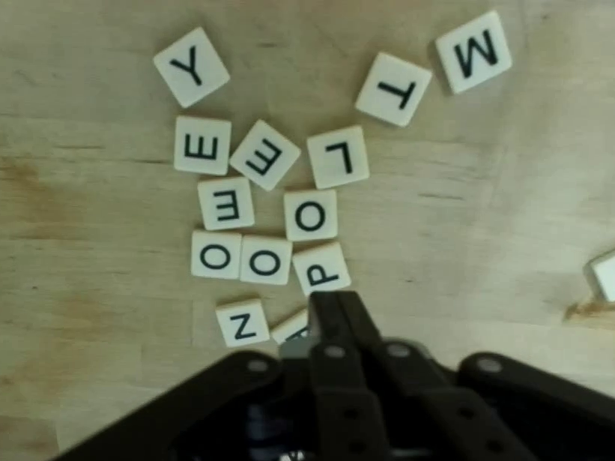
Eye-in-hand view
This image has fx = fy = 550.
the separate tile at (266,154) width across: 1.8 centimeters.
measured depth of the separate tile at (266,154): 18.9 centimeters.
